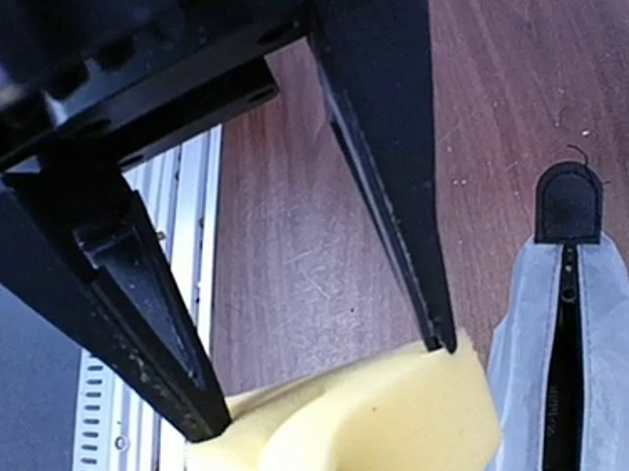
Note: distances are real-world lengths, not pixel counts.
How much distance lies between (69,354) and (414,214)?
0.431 metres

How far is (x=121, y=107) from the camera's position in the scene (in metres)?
0.101

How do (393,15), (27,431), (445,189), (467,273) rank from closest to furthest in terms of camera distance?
(393,15) → (467,273) → (445,189) → (27,431)

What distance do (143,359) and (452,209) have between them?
0.977 ft

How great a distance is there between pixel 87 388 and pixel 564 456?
1.197 feet

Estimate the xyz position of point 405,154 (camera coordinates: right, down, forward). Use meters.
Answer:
(0.017, -0.015, 0.103)

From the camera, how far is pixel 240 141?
0.475 m

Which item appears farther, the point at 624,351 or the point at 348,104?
the point at 624,351

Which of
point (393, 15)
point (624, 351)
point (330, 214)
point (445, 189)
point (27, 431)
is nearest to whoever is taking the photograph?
point (393, 15)

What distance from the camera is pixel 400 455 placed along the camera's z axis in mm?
95

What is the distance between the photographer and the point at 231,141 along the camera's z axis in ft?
1.569

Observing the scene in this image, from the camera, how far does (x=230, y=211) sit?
451 mm

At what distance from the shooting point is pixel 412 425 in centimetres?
9.9

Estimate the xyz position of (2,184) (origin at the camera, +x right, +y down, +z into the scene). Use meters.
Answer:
(-0.059, -0.009, 0.097)

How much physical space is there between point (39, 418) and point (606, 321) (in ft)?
1.455

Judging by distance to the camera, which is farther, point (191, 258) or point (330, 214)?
point (191, 258)

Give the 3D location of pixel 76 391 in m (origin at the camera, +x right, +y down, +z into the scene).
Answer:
(-0.198, 0.134, 0.437)

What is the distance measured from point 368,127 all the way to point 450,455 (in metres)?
0.064

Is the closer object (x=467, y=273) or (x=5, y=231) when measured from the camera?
(x=5, y=231)

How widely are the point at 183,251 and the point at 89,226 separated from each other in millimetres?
335

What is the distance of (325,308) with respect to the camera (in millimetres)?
387

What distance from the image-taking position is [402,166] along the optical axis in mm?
104

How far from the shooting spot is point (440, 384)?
0.108 meters
